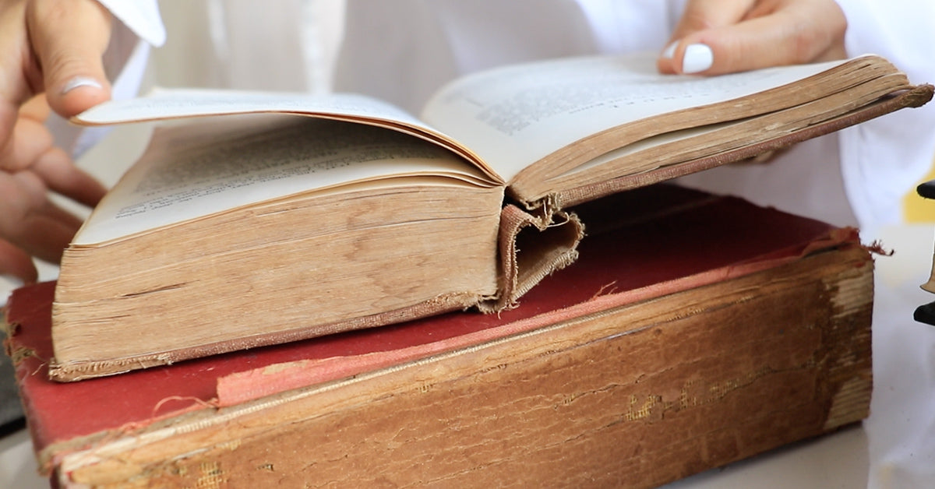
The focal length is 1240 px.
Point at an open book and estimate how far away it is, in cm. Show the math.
Position in the image: (397, 198)
Endpoints: (57, 290), (927, 87)
Size in pixels = sqrt((927 - 57)^2 + (290 - 87)^2) = 893 px
Real size ≈ 29.0 cm
Distance = focal length * real size / size in pixels = 1240 * 29.0 / 893 = 40.3 cm
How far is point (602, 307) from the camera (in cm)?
40.4
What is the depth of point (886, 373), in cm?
47.9
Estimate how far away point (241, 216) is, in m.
0.380
